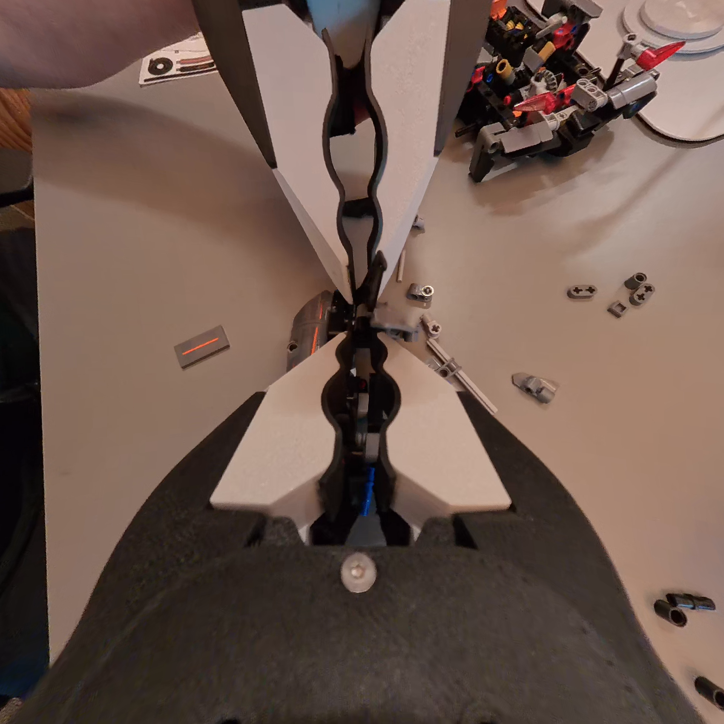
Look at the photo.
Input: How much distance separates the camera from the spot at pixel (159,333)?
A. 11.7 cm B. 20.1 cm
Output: B
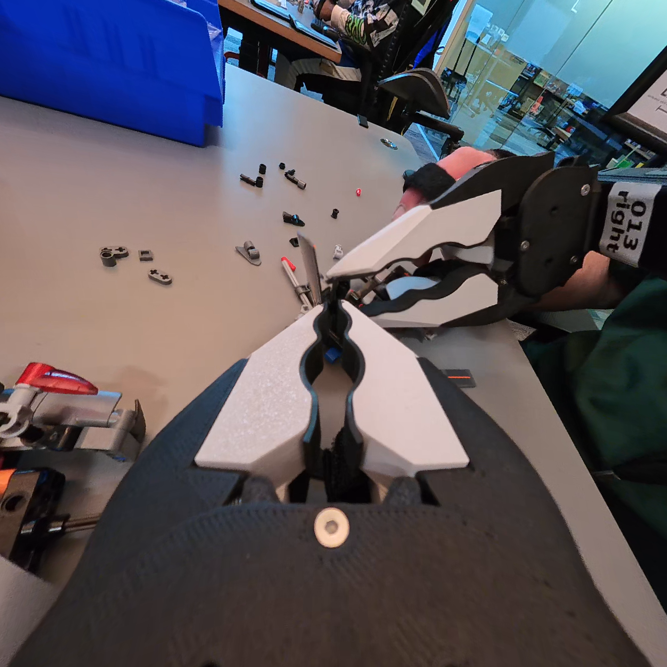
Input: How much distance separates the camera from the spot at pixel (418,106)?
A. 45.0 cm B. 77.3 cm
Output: A
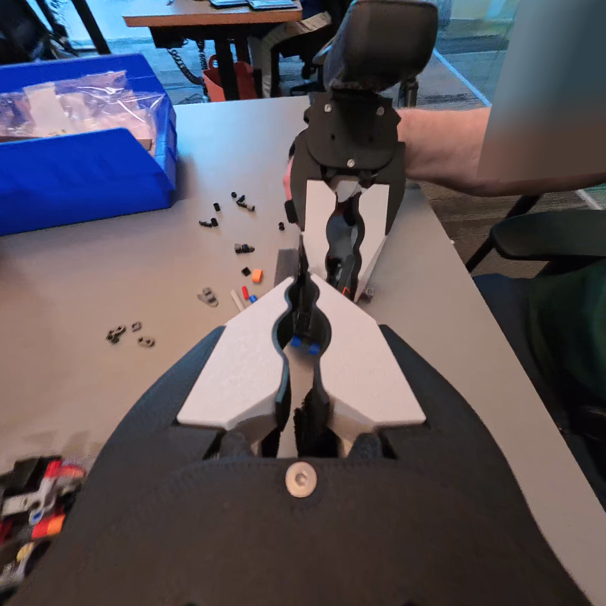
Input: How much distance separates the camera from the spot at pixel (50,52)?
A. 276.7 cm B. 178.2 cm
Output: B
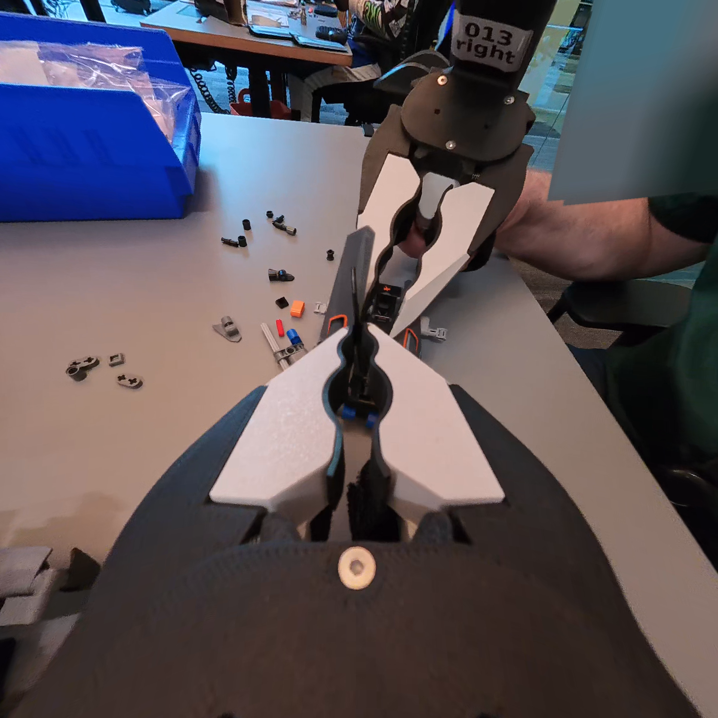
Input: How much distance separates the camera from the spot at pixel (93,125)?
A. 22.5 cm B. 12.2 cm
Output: A
